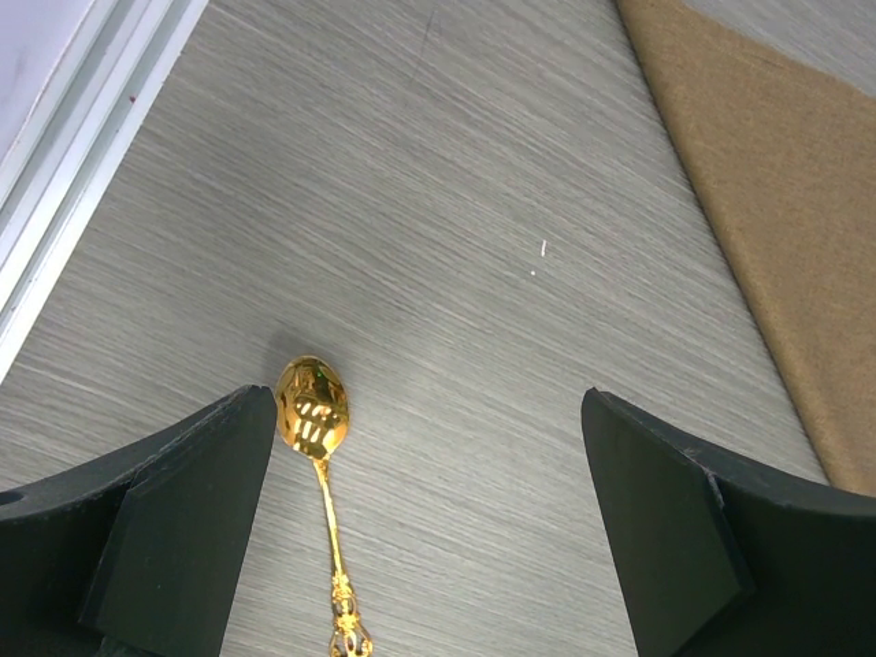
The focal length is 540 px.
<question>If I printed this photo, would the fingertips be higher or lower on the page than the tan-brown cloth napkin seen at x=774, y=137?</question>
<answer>lower</answer>
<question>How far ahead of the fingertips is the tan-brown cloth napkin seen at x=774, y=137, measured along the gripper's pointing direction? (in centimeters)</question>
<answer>approximately 26.9 cm</answer>
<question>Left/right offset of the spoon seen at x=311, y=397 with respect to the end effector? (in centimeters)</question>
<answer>left: 6.3 cm</answer>
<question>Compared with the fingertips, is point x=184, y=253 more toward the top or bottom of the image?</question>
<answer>top</answer>
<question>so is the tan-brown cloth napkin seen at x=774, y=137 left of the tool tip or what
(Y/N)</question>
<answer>N</answer>
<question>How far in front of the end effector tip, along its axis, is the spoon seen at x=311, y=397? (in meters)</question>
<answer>approximately 0.073 m</answer>
